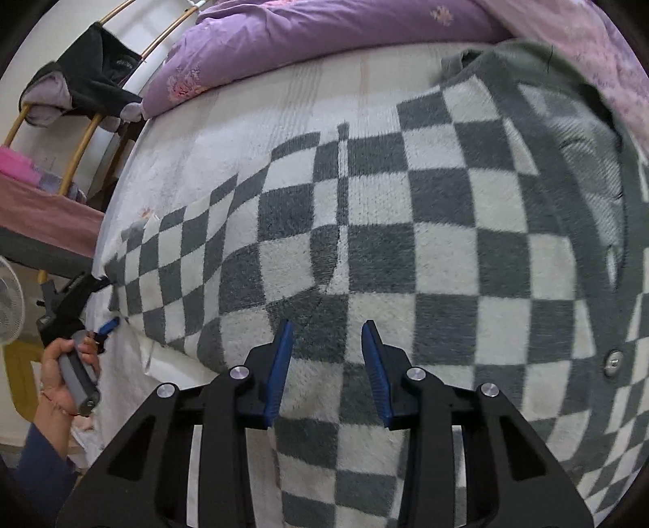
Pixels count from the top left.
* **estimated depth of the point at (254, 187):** 21 centimeters
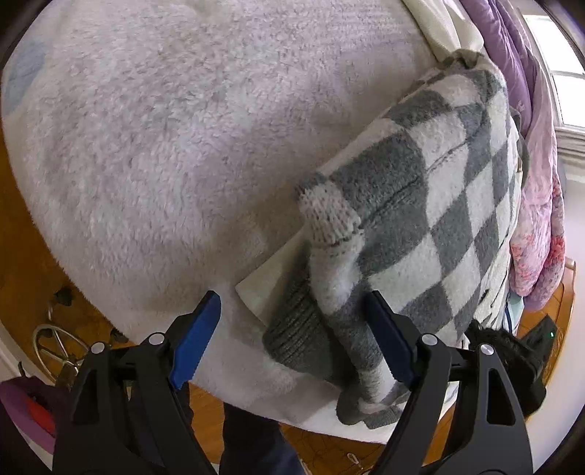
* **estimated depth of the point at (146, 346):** 6 centimeters
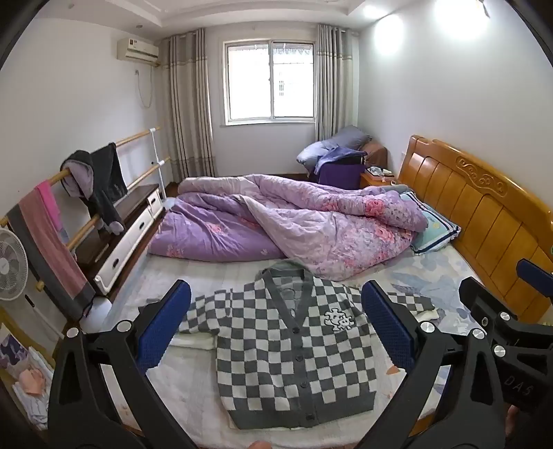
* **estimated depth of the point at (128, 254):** 167 centimeters
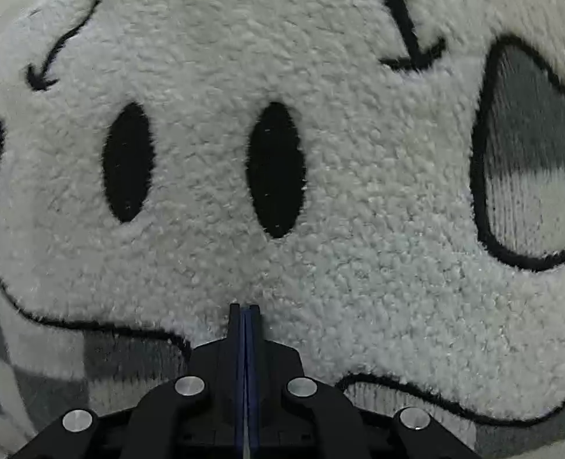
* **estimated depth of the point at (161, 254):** 12 centimeters
